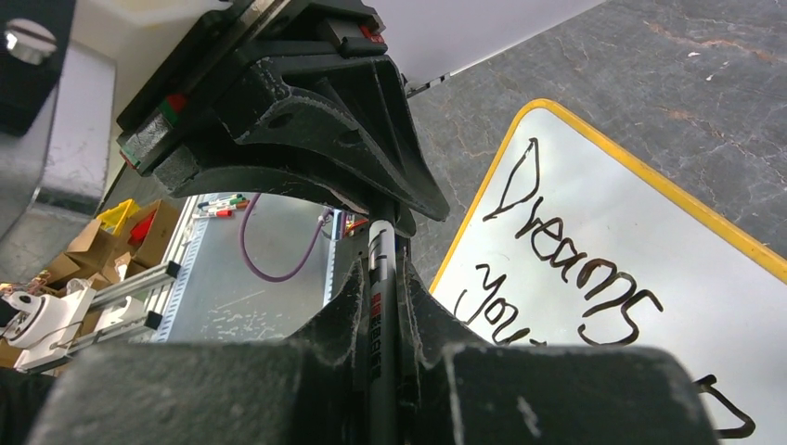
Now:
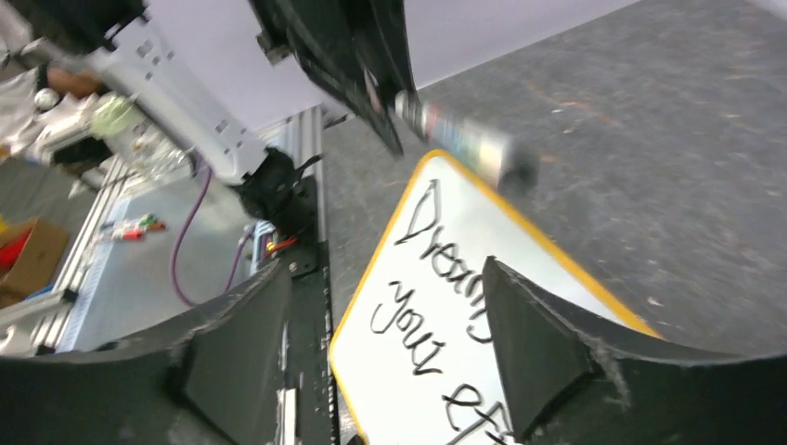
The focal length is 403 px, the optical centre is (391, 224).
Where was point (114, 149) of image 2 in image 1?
hidden
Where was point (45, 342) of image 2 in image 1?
[154, 311]
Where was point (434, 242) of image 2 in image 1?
[535, 217]
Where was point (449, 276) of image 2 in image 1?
[554, 260]
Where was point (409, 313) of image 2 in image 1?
[500, 303]
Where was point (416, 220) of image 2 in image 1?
[510, 190]
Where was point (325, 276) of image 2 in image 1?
[405, 256]
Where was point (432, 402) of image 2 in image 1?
hidden
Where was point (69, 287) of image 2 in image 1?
[173, 261]
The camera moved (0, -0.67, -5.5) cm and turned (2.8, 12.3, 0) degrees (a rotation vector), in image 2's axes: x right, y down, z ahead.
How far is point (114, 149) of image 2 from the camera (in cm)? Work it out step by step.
Same point in image 1: hidden, so can't triangulate
Estimated depth ≈ 84.4 cm
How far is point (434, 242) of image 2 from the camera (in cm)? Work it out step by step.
Same point in image 1: (535, 217)
Lens distortion: small
Corrected for the turn = (535, 217) rotated by (-2.8, -12.3, 0) degrees = (443, 237)
Parallax in x = 443 − 434 = 9 px, too small to triangulate
Estimated depth ≈ 33.4 cm
